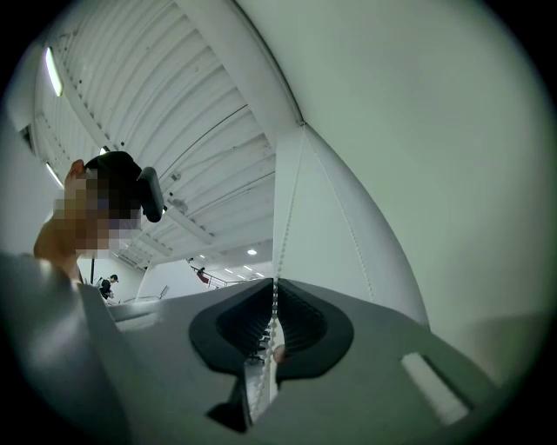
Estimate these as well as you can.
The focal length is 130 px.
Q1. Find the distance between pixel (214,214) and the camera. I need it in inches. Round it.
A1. 76

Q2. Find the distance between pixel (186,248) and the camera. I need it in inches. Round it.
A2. 102

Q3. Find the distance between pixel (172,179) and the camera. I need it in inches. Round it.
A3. 56

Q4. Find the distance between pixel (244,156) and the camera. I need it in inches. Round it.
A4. 51

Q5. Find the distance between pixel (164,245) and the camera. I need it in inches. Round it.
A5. 110

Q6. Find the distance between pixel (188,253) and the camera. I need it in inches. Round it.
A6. 98

